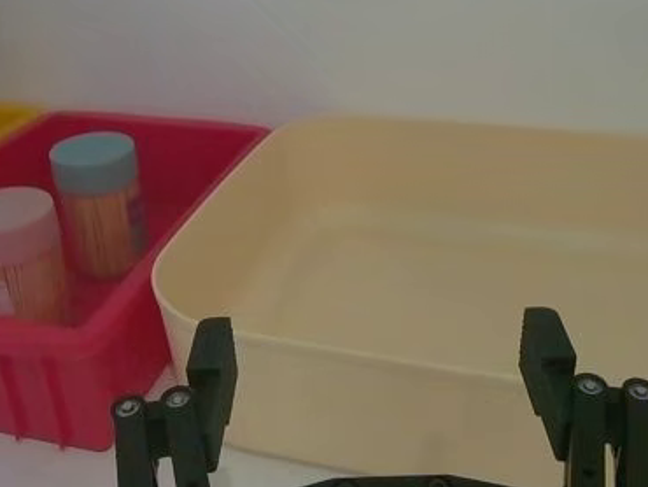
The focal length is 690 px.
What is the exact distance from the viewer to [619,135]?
440 millimetres

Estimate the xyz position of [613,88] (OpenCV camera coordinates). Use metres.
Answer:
(0.189, -0.101, 0.436)

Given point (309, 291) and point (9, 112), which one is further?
point (9, 112)

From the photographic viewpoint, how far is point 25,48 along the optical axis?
52.7 cm

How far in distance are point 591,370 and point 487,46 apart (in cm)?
21.2

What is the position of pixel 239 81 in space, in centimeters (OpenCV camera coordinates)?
(-6.2, -11.8, 49.8)

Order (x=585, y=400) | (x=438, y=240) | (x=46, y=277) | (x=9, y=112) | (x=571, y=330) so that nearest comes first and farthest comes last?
(x=585, y=400), (x=46, y=277), (x=571, y=330), (x=438, y=240), (x=9, y=112)

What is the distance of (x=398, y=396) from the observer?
0.271m

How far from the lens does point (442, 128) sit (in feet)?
1.531

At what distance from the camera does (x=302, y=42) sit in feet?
1.548

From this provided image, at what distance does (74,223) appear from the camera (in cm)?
42.5

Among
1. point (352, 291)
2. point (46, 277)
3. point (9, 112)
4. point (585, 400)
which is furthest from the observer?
point (9, 112)

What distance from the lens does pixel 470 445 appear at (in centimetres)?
27.5

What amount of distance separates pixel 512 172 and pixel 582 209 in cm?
5.4

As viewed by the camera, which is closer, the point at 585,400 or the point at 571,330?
the point at 585,400

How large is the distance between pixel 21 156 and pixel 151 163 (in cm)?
8.8

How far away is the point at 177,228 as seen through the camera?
0.355 metres

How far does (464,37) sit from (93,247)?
27.2 cm

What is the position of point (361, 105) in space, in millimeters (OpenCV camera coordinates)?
(27, -98, 485)

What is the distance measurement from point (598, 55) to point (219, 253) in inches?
10.54

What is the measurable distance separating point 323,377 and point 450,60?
261 mm

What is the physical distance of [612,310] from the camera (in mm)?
411
